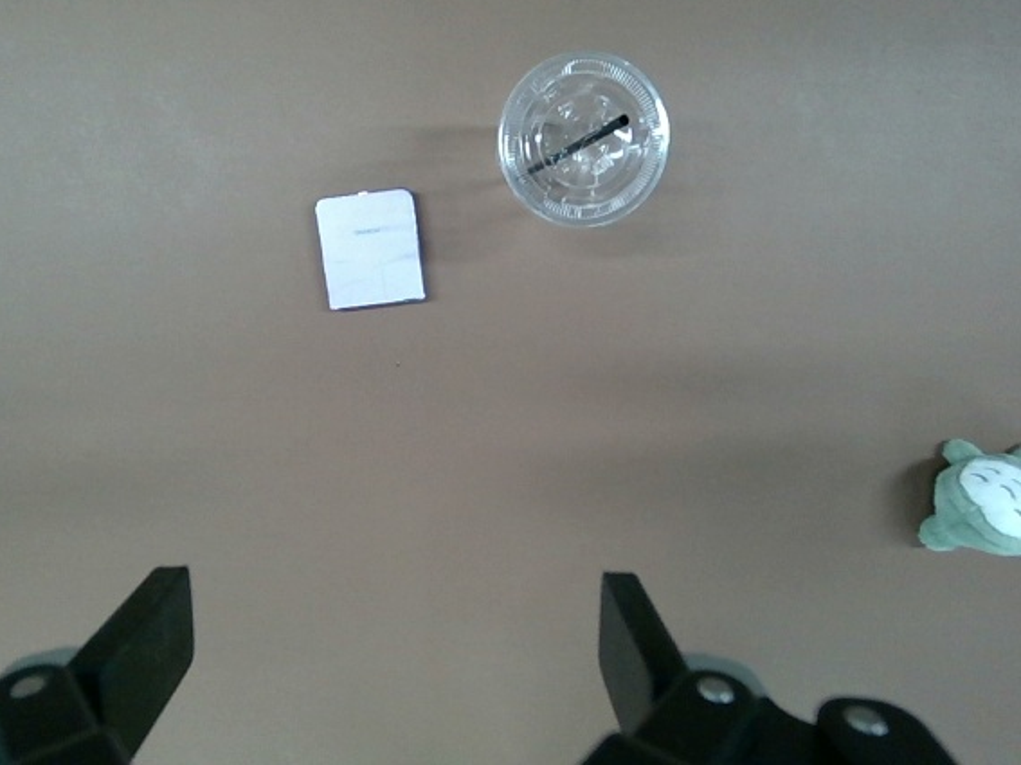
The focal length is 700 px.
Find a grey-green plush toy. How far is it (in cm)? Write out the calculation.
Position in the image: (975, 501)
Edge pixels: (969, 547), (977, 449)
Span in the image = √((977 - 969)² + (547 - 449)²) = 98 px
Physical span ≈ 7.8 cm
Depth = focal length · physical span / span in the image = 700 · 7.8 / 98 = 55.7 cm
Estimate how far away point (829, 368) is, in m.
0.562
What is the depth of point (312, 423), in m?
0.565
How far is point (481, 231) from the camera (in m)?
0.543
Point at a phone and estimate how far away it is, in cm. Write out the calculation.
Position in the image: (373, 252)
Edge pixels: (364, 193), (377, 306)
Span in the image = √((377 - 364)² + (306 - 193)²) = 114 px
Physical span ≈ 8.6 cm
Depth = focal length · physical span / span in the image = 700 · 8.6 / 114 = 52.8 cm
